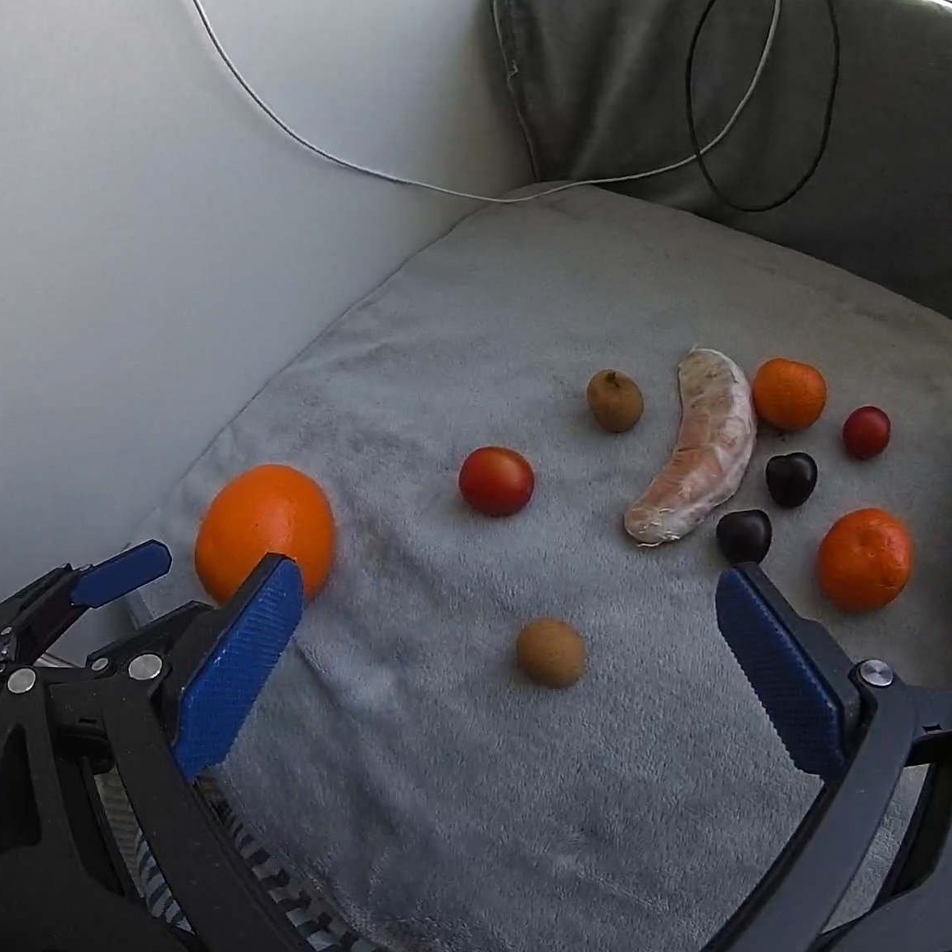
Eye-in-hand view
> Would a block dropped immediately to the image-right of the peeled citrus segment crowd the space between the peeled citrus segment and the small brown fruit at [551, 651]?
No.
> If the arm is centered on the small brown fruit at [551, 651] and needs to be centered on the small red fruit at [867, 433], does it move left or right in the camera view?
Right.
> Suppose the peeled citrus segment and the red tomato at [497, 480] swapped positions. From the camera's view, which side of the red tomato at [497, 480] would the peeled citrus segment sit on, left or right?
Left.
